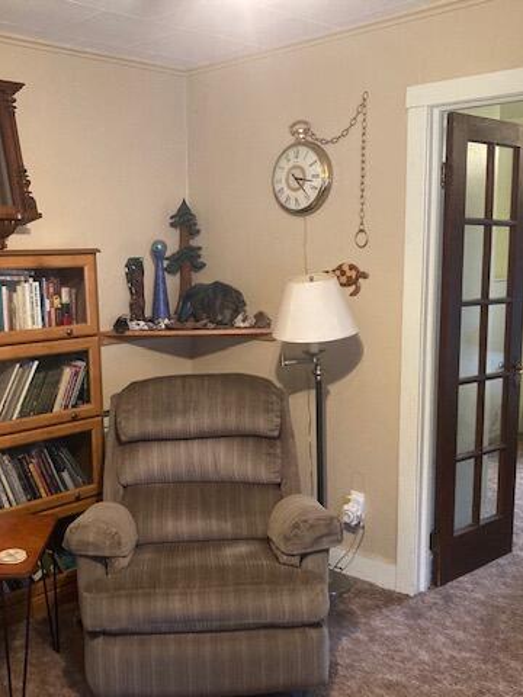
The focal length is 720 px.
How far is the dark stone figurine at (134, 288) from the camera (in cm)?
345.7
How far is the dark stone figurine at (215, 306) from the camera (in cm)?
343.8
